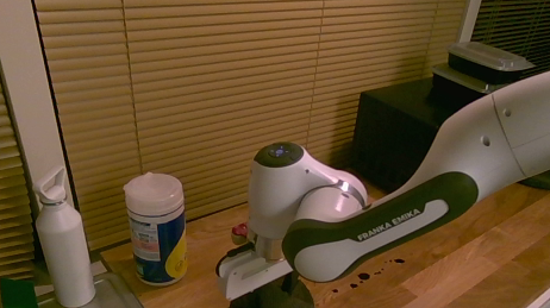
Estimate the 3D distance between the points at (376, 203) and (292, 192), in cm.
13.8
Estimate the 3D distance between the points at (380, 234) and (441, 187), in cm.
9.3
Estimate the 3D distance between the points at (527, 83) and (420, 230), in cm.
20.0
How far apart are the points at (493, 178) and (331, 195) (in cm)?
20.8
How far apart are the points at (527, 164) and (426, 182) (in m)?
0.111
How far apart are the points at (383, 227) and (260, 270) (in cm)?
27.6
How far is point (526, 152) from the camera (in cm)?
52.2
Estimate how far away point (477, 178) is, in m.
0.543
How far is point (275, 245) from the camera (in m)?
0.734
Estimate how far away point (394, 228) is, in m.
0.574
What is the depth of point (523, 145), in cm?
51.9
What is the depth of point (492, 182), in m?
0.550
